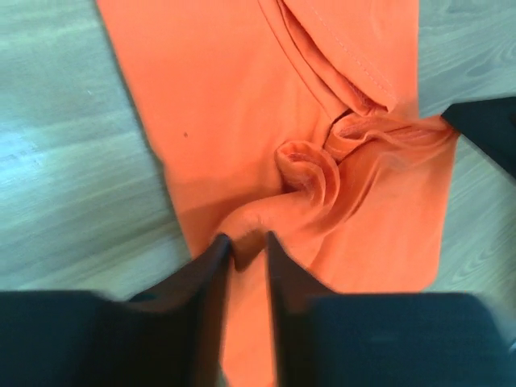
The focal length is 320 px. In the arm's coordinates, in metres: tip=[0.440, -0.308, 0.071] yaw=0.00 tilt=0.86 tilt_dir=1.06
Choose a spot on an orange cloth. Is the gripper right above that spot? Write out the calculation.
Orange cloth: pixel (240, 85)
Spot straight below the gripper: (216, 221)
Gap right in the image ≈ 0.015 m
Gap up in the image ≈ 0.076 m
Image right, in the arm's axes = (cos(yaw), sin(yaw)) = (cos(0.00), sin(0.00)) = (1.000, 0.000)
Image up, in the arm's axes = (-sin(yaw), cos(yaw)) = (0.000, 1.000)
Move = gap right · image right + gap up · image up = 0.015 · (1.000, 0.000) + 0.076 · (0.000, 1.000) = (0.015, 0.076) m
New position = tip + move = (0.440, -0.308) + (0.015, 0.076) = (0.455, -0.232) m
Length of the move = √(0.015² + 0.076²) = 0.077 m
Lined up (within 0.02 m)? 0.077 ≥ 0.02, so no
